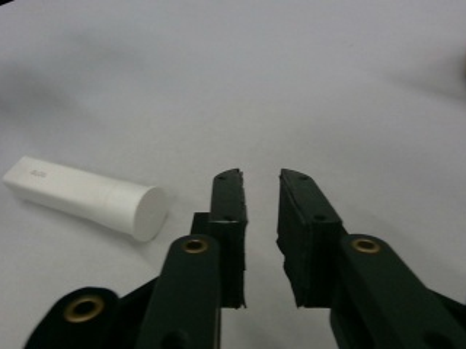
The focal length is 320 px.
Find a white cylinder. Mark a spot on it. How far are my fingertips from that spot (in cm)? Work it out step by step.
Where the fingertips would meet: at (257, 192), depth ~ 11.2 cm
White cylinder: at (115, 202), depth ~ 14.3 cm
Forward = object depth - fingertip depth = 14.3 - 11.2 = 3.1 cm
Right of the fingertips ~ -6.1 cm
Down from the fingertips ~ 0.6 cm
Distance = sqrt(forward**2 + right**2 + down**2) = sqrt(3.1**2 + (-6.1)**2 + 0.6**2) = 6.9 cm
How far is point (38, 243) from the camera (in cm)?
16.2
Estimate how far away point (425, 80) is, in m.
0.203
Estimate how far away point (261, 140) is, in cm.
18.8
